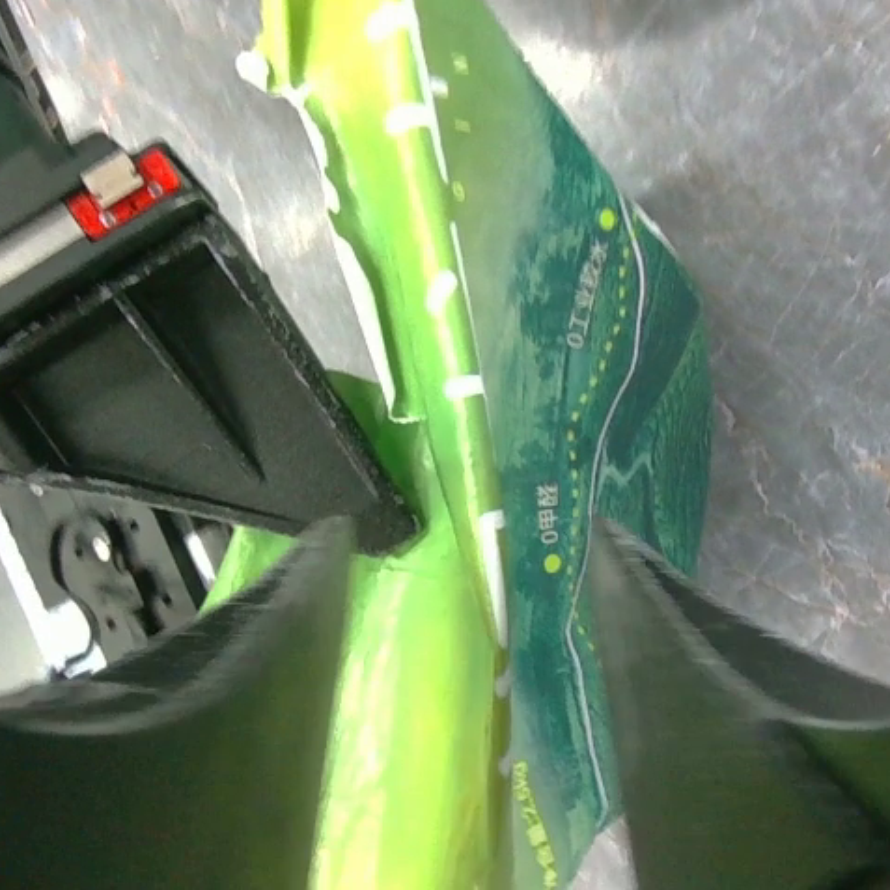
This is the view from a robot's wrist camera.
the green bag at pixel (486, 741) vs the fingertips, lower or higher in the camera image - Lower.
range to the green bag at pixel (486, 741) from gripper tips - 2 in.
